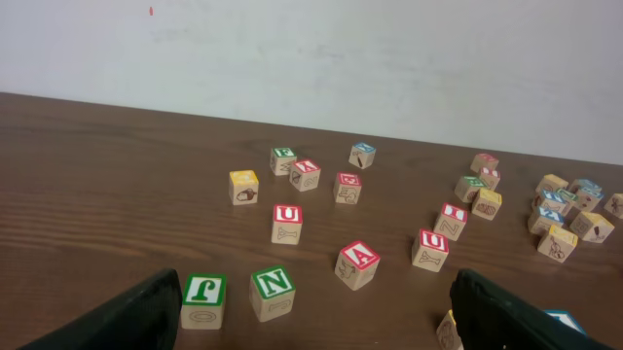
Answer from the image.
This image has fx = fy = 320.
Question: What planar nudge makes the fingers point straight at the block near (201, 312), in millimeters? Return JSON. Positive means left and down.
Answer: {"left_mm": 83, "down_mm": 125}

Question: What's the forward offset of the block near (201, 312) from the fingertips along the tool axis, in millimeters? Return JSON.
Answer: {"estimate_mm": 97}

